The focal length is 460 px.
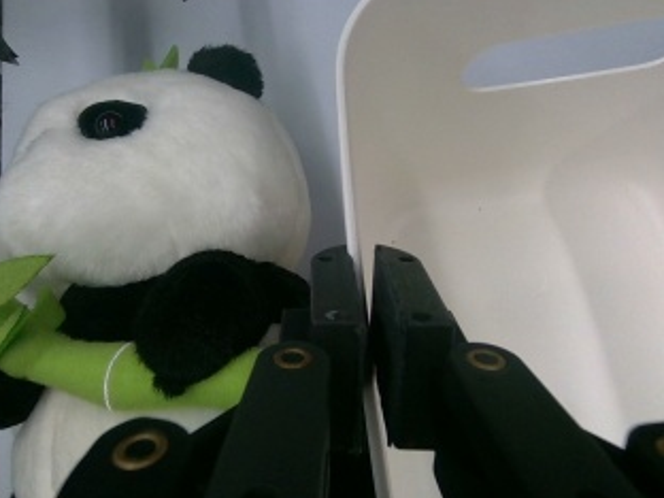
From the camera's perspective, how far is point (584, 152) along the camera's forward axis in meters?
0.239

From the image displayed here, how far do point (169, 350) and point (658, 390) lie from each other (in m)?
0.227

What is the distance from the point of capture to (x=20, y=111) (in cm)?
29.5

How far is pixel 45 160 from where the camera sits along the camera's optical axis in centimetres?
15.1

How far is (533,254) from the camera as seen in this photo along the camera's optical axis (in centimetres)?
24.8

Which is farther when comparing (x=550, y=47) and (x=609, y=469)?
(x=550, y=47)

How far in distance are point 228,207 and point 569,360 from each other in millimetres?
185

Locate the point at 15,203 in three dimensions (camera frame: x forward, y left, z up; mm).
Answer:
(144, 102, 15)

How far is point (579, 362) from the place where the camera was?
233 millimetres

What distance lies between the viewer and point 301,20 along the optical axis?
1.009ft

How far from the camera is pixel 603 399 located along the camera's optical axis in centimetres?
22.7

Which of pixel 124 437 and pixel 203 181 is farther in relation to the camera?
pixel 203 181

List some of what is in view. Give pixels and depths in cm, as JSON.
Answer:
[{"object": "bin", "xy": [609, 239], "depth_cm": 24.5}]

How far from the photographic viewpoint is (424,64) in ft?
0.580

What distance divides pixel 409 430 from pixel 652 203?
0.749 ft

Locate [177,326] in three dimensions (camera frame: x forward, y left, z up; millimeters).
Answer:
(134, 45, -23)

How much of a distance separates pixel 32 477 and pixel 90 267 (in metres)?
0.070

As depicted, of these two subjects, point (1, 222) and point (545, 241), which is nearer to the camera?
point (1, 222)
